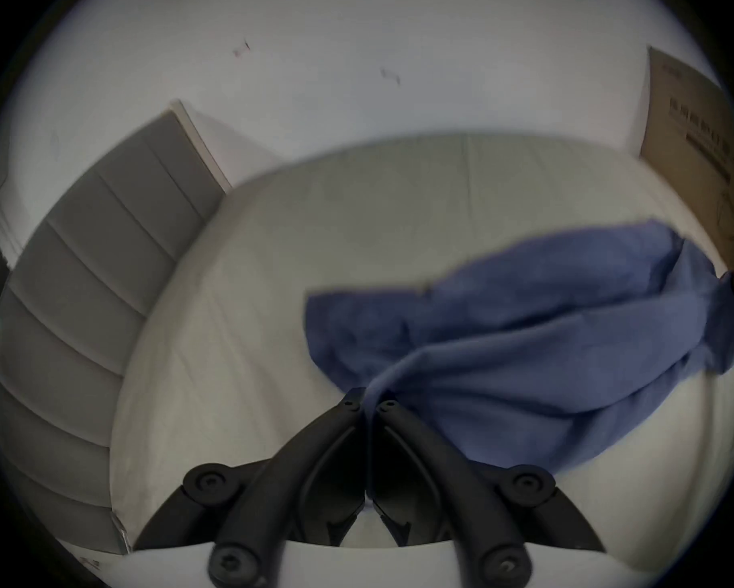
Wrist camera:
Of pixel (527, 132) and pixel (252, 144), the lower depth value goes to pixel (527, 132).
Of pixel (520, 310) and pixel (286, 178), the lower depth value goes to pixel (520, 310).
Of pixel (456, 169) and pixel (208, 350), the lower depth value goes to pixel (208, 350).
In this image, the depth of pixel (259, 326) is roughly 236 mm.
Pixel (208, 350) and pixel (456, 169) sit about 459 mm from each other.
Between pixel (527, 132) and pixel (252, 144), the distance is 797 mm.
